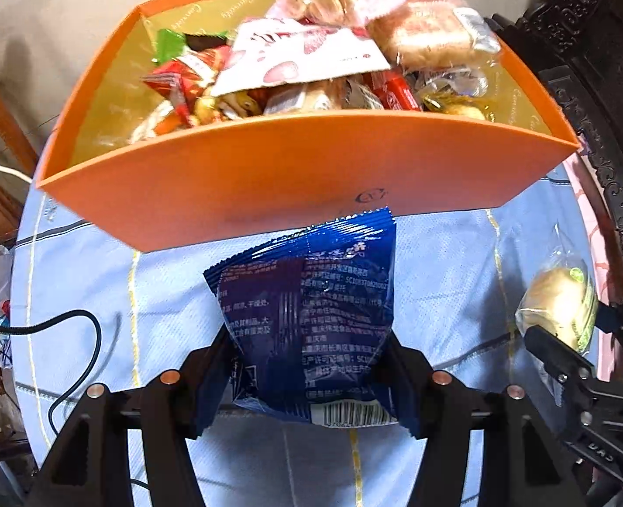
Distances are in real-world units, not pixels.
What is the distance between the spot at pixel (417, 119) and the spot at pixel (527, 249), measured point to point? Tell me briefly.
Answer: Just about 21.0 cm.
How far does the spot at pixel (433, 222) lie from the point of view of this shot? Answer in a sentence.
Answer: It's about 19.8 cm away.
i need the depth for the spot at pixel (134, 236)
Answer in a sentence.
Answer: I'd say 14.9 cm.
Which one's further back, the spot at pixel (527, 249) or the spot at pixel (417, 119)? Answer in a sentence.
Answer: My answer is the spot at pixel (527, 249).
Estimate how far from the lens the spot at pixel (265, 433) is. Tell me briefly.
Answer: 14.8 cm, roughly.
